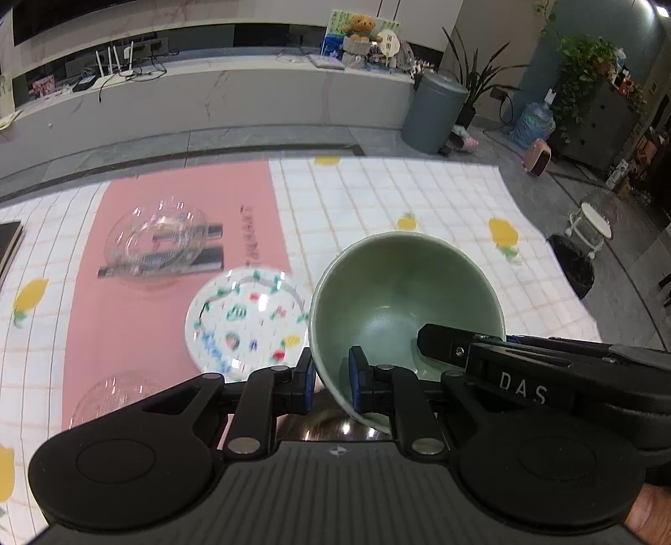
Looking at this photo, what's the depth of pixel (258,28) (millimetres)? Digits only.
1175
Identify whichever of the green bowl and pixel (251,125) lies farther from the camera.
pixel (251,125)
At what distance from the camera does pixel (98,166) appear (millimetres)? Digits only.
1020
Need depth of the white patterned plate from the camera. Use millimetres. Digits only.
331
Find a pink mat. Give the pixel, then the depth in millimetres.
(176,302), 328 mm
